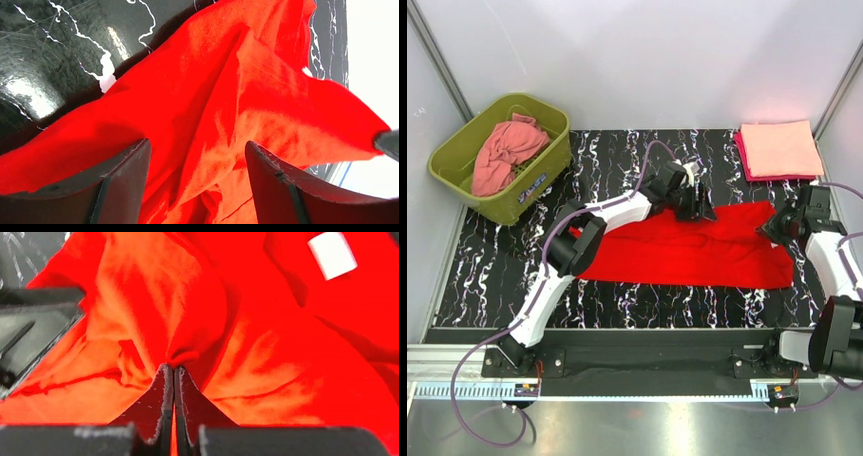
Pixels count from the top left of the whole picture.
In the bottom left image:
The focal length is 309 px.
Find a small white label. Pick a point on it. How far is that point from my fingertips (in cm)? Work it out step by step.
Where the fingertips would meet: pixel (173, 370), depth ~ 14.9 cm
Small white label: pixel (331, 254), depth ~ 17.2 cm
Ahead = object depth - fingertip depth = 17.2 - 14.9 = 2.3 cm
Right of the fingertips ~ 8.9 cm
Down from the fingertips ~ -6.2 cm
Straight-line distance = sqrt(ahead**2 + right**2 + down**2) = sqrt(2.3**2 + 8.9**2 + (-6.2)**2) = 11.1 cm
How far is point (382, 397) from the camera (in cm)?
18.4
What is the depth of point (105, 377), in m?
0.326
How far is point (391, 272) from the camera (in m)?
0.165
